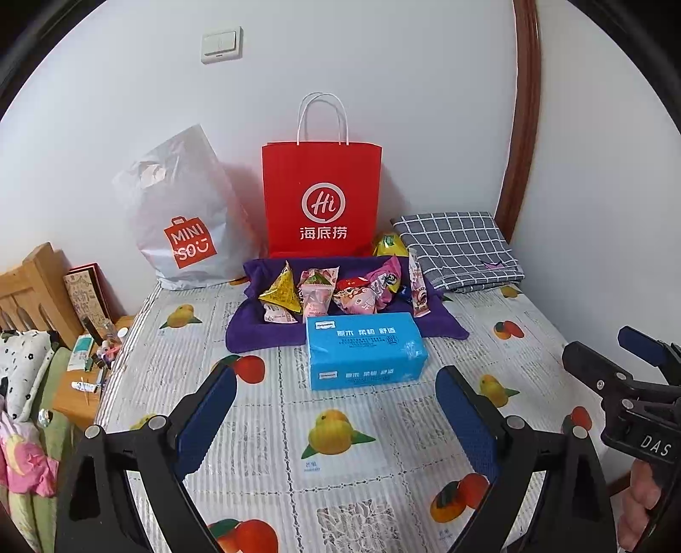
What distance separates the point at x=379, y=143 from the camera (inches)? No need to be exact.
about 21 in

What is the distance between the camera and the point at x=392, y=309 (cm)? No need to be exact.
about 47 cm

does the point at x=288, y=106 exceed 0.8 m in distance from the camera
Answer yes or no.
no

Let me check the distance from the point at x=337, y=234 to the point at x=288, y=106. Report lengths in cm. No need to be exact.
about 30 cm

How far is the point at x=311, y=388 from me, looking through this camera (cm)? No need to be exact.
about 32 cm

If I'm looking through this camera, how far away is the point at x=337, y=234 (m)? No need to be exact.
about 0.53 m

